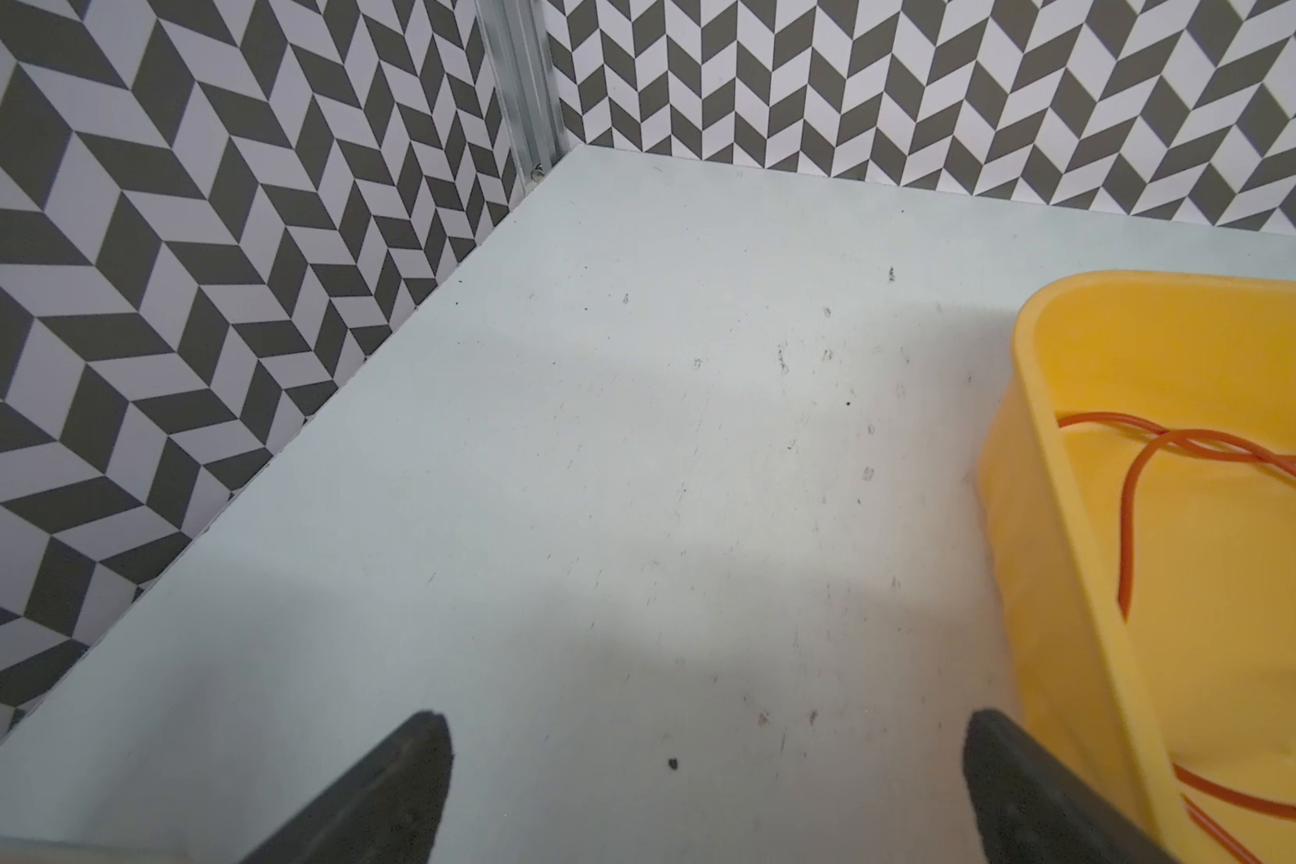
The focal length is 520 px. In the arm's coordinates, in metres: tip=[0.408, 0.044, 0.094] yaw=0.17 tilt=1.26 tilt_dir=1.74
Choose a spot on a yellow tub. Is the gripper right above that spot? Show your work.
Yellow tub: pixel (1235, 682)
Where the gripper would land: (698, 855)
Offset right in the picture: about 0.191 m
Offset up in the picture: about 0.042 m
Picture right, in the arm's axes = (cos(yaw), sin(yaw)) = (cos(0.17), sin(0.17)) = (0.986, 0.169)
Picture up, in the arm's axes = (-sin(yaw), cos(yaw)) = (-0.169, 0.986)
Move = offset right * picture right + offset up * picture up = 0.191 * (0.986, 0.169) + 0.042 * (-0.169, 0.986) = (0.181, 0.074) m
Target = tip + move = (0.408, 0.044) + (0.181, 0.074) = (0.589, 0.118) m
Length of the move = sqrt(0.181^2 + 0.074^2) = 0.196 m
Lined up (within 0.02 m)? 0.196 >= 0.02, so no
